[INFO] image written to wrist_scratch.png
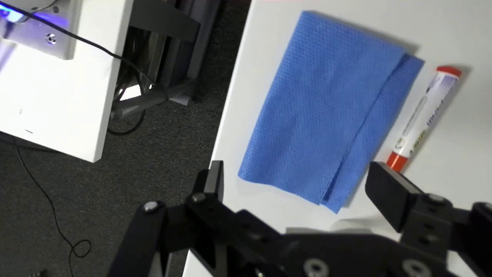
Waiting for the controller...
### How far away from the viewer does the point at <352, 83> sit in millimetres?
roughly 293 mm

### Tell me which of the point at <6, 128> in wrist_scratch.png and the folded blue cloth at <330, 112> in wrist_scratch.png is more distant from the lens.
the point at <6, 128> in wrist_scratch.png

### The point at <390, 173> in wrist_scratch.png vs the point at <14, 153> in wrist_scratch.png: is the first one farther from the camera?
no

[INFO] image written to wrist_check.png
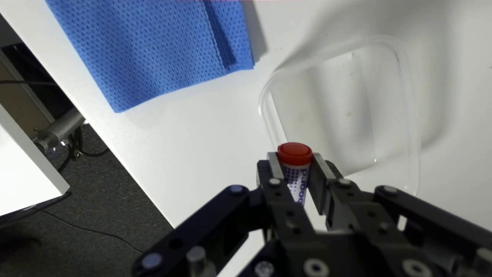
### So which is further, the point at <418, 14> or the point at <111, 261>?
the point at <111, 261>

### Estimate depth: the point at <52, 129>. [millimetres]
roughly 549 mm

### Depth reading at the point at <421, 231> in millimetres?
roughly 111 mm

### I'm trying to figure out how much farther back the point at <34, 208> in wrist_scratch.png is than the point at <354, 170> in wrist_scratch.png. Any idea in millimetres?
roughly 1223 mm

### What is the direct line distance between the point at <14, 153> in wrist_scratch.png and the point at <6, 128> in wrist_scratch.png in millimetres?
roughly 1195 mm

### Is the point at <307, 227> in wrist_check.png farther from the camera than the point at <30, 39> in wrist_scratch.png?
no

